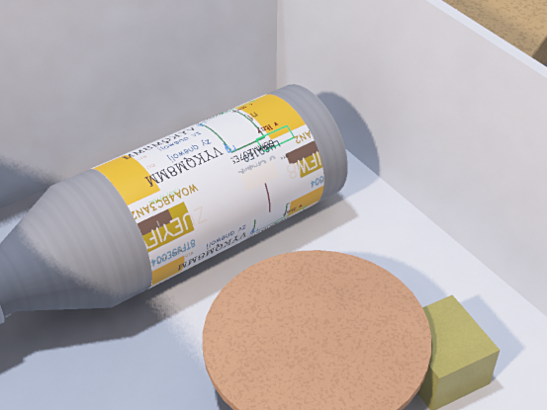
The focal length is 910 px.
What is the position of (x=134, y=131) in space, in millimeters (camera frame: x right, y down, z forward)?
(-75, -40, 496)

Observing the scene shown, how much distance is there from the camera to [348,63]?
1.547ft

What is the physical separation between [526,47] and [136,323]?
11.17 inches

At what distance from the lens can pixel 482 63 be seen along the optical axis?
38.8 centimetres

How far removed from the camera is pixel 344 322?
38.3 centimetres

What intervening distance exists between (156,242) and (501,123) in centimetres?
15.8

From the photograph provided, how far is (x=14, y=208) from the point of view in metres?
0.47

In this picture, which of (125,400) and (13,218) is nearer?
(125,400)

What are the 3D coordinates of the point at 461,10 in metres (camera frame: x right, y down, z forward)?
(0.117, -0.121, 0.564)

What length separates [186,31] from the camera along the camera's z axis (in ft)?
1.56

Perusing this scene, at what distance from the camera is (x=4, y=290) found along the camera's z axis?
382 mm

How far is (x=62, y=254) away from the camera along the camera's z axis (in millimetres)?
383

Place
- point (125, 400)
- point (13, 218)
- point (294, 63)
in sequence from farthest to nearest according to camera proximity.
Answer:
point (294, 63), point (13, 218), point (125, 400)

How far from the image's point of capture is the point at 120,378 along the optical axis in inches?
15.58

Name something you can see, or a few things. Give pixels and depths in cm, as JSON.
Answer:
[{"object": "coaster", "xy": [317, 345], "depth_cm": 37.5}, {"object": "block", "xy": [455, 355], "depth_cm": 37.5}, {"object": "bottle", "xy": [157, 210], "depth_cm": 39.6}]

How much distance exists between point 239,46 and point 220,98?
0.03 m

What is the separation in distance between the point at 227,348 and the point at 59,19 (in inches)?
6.84
